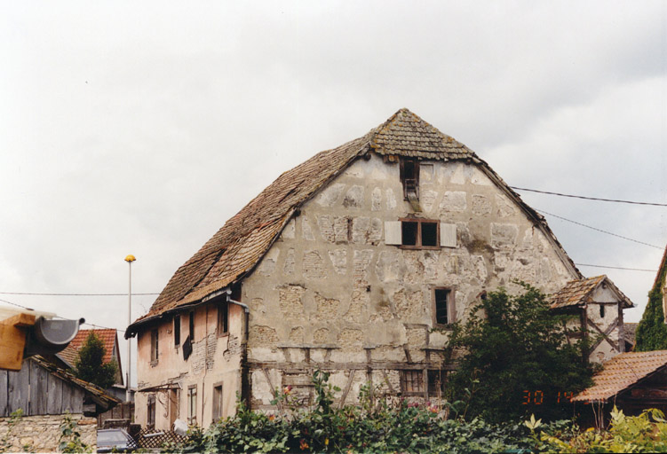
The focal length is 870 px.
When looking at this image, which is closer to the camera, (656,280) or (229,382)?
(229,382)

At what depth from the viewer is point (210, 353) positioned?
22594mm

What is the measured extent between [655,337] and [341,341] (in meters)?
10.7

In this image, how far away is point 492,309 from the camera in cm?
2191

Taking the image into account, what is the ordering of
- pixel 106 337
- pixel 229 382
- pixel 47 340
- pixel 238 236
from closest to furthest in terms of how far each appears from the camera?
pixel 47 340 → pixel 229 382 → pixel 238 236 → pixel 106 337

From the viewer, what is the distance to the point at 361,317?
21625mm

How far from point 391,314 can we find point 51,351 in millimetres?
16404

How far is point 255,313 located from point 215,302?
2.15 meters

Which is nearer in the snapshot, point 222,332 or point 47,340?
point 47,340

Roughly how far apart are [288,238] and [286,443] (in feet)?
29.2

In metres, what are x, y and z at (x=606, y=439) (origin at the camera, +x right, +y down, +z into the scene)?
(2.78, 2.16, 8.84)

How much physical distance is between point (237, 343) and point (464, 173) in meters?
7.68

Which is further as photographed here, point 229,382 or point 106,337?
point 106,337

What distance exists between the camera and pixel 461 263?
2288cm

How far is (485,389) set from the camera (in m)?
20.6

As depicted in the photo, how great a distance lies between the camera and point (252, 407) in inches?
786

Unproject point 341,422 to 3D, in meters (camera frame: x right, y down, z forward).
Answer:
(0.12, 3.00, 13.32)

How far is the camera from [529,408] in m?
20.4

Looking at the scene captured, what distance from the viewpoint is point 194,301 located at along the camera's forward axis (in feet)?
75.0

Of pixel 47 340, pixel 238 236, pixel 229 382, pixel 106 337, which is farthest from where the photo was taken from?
pixel 106 337

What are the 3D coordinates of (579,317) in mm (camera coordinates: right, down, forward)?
(6234, 2307, 22000)

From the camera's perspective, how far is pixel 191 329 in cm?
2428

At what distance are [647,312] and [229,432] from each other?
17702 mm
